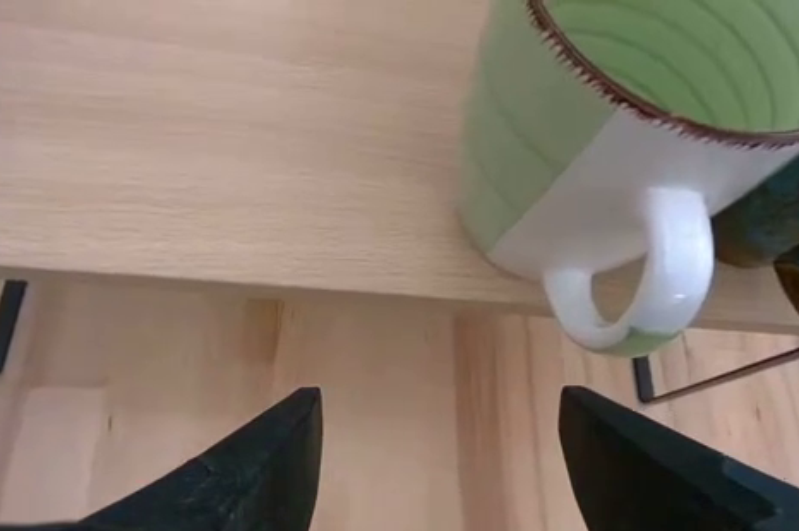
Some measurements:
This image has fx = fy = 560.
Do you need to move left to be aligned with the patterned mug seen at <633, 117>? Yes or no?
no
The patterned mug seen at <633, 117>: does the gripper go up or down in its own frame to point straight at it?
up
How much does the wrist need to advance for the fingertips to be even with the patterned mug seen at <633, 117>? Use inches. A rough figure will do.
1
